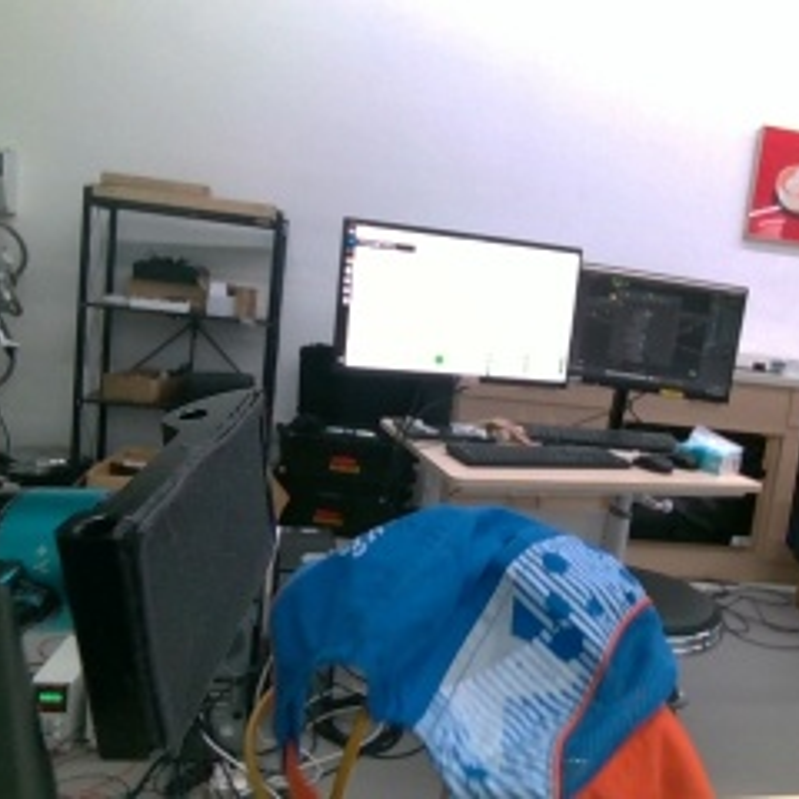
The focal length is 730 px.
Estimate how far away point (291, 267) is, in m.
3.042
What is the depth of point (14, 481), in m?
2.669
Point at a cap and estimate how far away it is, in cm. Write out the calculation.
Position in the image: (491, 664)
Edges: (274, 652), (670, 652)
Span in the image = 670 - 274 = 396 px
True span ~ 14.0 cm
Distance = focal length * true span / span in the image = 730 * 14.0 / 396 = 25.8 cm
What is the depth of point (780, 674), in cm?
216.8
